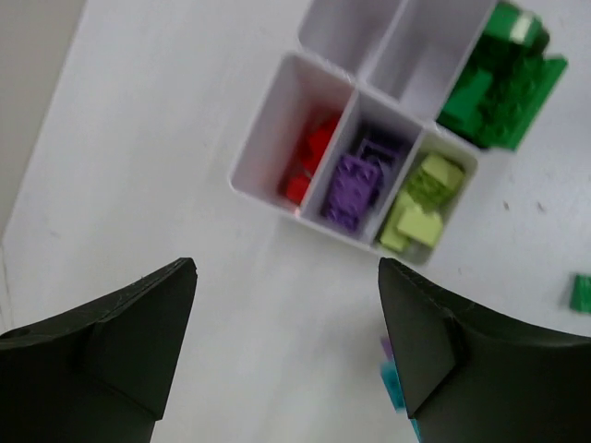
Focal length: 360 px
- Depth estimate for pixel (214,28), please. Report lengths in cm. A rough figure will do. Return JSON.
- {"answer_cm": 37}
- Roughly how far is pixel (57,379) from pixel (287,354) in the actual scene? Report lengths in cm. A rough figure will do. Return JSON.
- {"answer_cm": 32}
- I'd like the distance from the camera to pixel (472,84). Report lengths in cm. A rough figure will do. Return JSON.
- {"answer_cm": 24}
